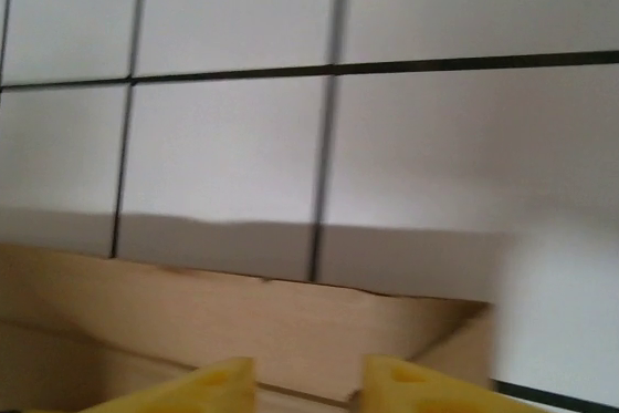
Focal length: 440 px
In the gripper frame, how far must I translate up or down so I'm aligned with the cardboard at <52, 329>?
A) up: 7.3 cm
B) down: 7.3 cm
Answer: B) down: 7.3 cm
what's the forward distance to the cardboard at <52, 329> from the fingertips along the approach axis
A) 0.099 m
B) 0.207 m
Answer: A) 0.099 m
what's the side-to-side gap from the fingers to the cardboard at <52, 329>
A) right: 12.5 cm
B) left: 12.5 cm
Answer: B) left: 12.5 cm
